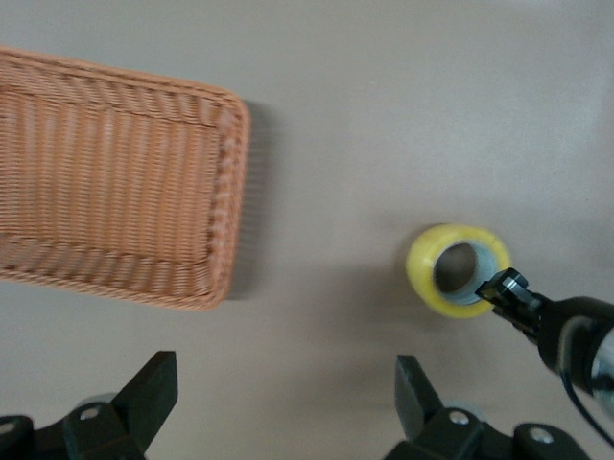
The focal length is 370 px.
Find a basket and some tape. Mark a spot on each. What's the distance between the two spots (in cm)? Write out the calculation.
Basket: pixel (122, 162), depth ≈ 44.8 cm
Tape: pixel (459, 304), depth ≈ 45.2 cm
Gap across the image ≈ 44.4 cm
Depth gap = 45.2 − 44.8 = 0.4 cm
Distance = √(gap across the image² + depth gap²) = √(44.4² + 0.4²) = 44.4 cm
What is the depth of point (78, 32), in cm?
42.3
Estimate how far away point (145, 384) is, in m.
0.122
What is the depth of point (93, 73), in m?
0.379
